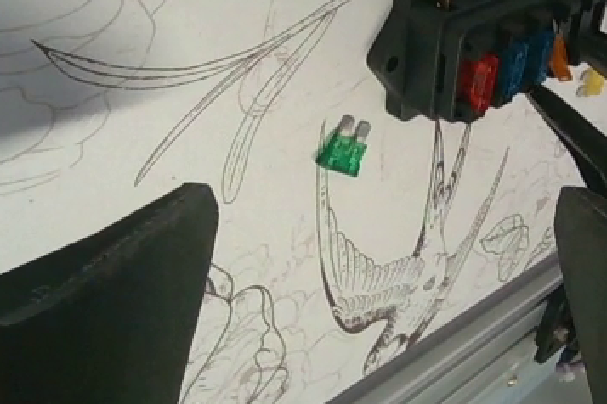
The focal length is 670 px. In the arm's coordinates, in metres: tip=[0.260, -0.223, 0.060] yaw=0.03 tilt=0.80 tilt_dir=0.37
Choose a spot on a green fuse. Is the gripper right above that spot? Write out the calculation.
Green fuse: at (342, 153)
Going straight down, the gripper lands at: (224, 97)
Offset right in the image ~ 0.038 m
Offset up in the image ~ -0.040 m
Image right, in the arm's axes = (cos(yaw), sin(yaw)) = (cos(0.03), sin(0.03)) = (1.000, 0.030)
Image up, in the arm's axes = (-sin(yaw), cos(yaw)) = (-0.030, 1.000)
Move = offset right * image right + offset up * image up = 0.038 * (1.000, 0.030) + (-0.040) * (-0.030, 1.000) = (0.039, -0.039) m
Target = tip + move = (0.260, -0.223) + (0.039, -0.039) = (0.299, -0.262) m
Length of the move = sqrt(0.039**2 + (-0.039)**2) = 0.055 m
Lined up (within 0.02 m)? 0.055 >= 0.02, so no
